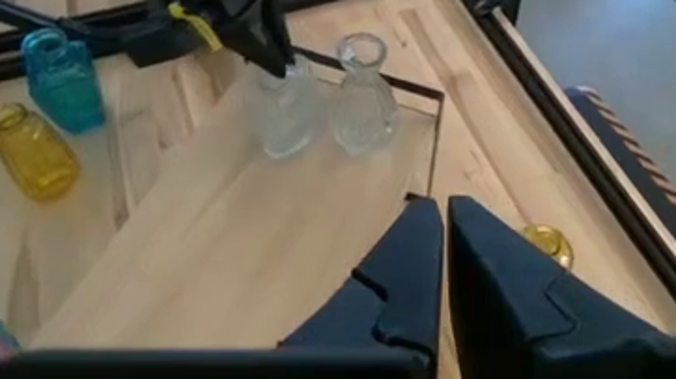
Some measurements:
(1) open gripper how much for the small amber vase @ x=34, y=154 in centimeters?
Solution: 5.8
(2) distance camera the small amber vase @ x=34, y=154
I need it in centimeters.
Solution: 62.3
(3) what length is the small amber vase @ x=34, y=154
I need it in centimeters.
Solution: 11.3
